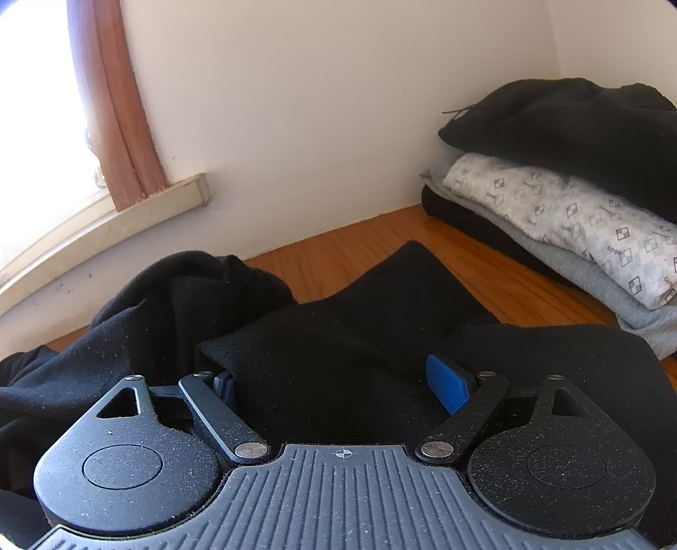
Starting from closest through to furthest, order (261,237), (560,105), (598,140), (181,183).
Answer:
(598,140), (560,105), (181,183), (261,237)

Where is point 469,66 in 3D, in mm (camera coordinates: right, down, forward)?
(157, -287, 305)

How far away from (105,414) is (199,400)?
28 mm

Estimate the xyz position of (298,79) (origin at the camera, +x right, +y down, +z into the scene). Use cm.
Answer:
(-4.8, -21.7, 26.9)

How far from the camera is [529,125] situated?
20.5 centimetres

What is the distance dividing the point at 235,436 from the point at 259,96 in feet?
1.02

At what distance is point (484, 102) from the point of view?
0.26 m

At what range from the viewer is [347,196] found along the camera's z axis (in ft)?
1.11

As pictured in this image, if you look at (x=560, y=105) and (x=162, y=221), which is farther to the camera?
(x=162, y=221)

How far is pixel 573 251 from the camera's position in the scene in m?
0.17

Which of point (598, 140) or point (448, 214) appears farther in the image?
point (448, 214)

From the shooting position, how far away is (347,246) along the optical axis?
0.31 metres

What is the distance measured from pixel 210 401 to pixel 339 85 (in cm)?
32.4

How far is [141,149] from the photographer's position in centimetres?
24.2

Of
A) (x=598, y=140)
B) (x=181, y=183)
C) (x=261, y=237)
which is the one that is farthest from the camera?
(x=261, y=237)

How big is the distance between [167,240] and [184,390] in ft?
0.91

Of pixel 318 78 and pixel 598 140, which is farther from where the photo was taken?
pixel 318 78

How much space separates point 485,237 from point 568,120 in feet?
0.42

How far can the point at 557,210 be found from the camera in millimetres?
181

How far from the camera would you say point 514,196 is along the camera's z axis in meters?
0.22

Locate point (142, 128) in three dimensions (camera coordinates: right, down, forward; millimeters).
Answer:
(-199, -160, 234)

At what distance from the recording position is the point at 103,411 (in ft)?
0.20

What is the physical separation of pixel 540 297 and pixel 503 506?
0.18 meters
